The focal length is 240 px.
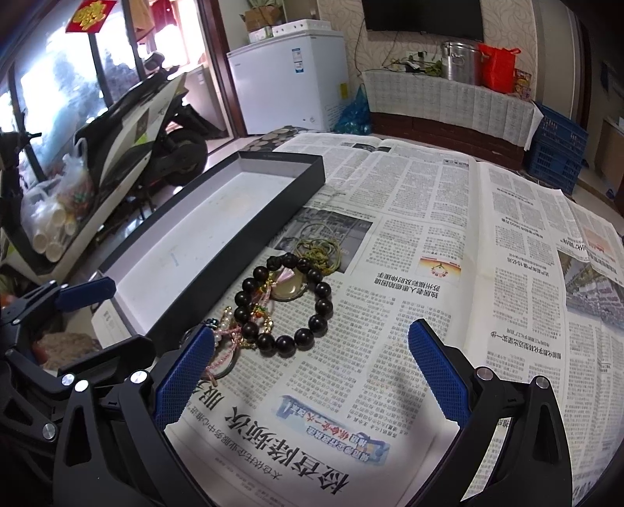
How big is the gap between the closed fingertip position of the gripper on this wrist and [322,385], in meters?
0.059

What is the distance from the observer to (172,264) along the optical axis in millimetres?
261

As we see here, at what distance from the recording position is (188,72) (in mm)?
1555

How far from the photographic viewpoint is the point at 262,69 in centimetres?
138.1

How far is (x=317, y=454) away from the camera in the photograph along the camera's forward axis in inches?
4.63

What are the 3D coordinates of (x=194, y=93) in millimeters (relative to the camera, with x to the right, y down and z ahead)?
(-1138, -1585, 1701)

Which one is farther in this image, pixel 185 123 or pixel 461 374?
pixel 185 123

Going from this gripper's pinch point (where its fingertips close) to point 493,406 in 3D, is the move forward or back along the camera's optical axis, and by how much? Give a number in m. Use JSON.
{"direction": "back", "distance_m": 0.084}

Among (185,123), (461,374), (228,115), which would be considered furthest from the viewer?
(228,115)

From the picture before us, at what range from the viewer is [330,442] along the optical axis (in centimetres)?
12.2

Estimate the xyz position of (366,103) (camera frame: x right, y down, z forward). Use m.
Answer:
(0.416, -1.204, 1.560)

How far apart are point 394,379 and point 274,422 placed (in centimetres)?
8.9

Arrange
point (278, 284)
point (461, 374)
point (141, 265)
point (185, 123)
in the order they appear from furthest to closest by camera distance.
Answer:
1. point (185, 123)
2. point (141, 265)
3. point (278, 284)
4. point (461, 374)

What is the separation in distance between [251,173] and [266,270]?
24.1cm

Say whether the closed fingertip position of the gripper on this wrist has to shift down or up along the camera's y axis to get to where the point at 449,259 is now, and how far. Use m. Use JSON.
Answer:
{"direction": "up", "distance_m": 0.035}

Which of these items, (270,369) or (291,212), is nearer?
(270,369)

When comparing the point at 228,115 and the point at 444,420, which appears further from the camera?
the point at 228,115

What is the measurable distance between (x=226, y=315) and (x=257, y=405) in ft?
0.279

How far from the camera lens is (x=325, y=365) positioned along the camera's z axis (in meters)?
0.163

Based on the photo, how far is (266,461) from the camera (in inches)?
4.55

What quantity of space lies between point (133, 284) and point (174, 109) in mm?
1246

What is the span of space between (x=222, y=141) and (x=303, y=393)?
246.1 cm

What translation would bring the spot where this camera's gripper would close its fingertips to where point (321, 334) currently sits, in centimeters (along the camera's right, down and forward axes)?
(0.6, 2.3, 5.2)

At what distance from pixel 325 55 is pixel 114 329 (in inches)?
73.81

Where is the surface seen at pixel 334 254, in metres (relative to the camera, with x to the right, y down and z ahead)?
(0.021, -0.003, 0.235)

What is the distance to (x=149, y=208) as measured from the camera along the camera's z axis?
1.153 m

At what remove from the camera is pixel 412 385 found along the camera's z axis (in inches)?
5.50
